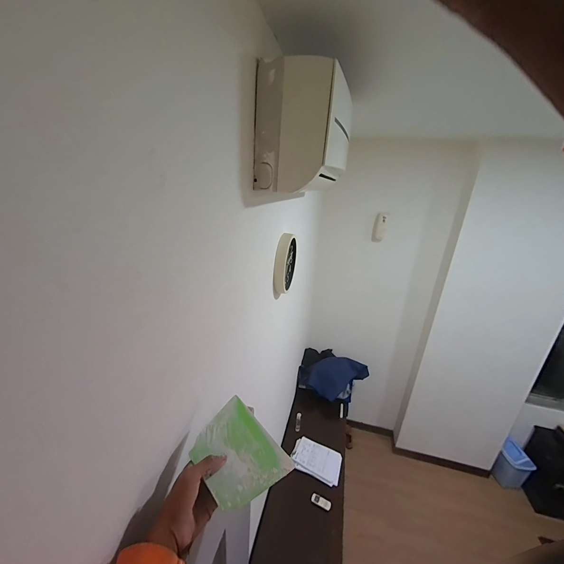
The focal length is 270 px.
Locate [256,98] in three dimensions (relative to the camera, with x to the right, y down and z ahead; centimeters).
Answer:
(-5.9, -41.7, 60.5)

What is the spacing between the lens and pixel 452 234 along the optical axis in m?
2.12

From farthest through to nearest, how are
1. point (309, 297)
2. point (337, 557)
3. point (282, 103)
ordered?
point (309, 297)
point (337, 557)
point (282, 103)

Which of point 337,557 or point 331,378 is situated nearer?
point 337,557

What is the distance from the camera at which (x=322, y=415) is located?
7.301 feet

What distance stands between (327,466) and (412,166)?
2.23 meters

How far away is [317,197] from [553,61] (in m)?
2.14

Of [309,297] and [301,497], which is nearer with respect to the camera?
[301,497]

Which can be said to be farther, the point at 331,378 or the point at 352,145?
the point at 331,378

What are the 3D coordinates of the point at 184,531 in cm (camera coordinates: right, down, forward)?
(-14.2, 36.4, 39.0)

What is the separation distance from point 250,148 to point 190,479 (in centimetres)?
66.6

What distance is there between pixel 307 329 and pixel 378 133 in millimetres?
1871

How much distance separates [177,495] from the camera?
15.65 inches

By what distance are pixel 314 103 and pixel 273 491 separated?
6.564 ft

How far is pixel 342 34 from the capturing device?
1.44 m

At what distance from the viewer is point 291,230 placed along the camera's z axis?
7.735ft

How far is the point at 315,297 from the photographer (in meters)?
2.75

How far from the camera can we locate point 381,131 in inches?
75.33

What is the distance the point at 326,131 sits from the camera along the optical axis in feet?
1.95

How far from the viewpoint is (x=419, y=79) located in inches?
61.27

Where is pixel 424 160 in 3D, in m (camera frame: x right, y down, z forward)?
(1.015, -0.866, 1.897)

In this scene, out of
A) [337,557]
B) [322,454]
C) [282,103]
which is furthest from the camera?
[322,454]

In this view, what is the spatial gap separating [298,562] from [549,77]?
1.99m
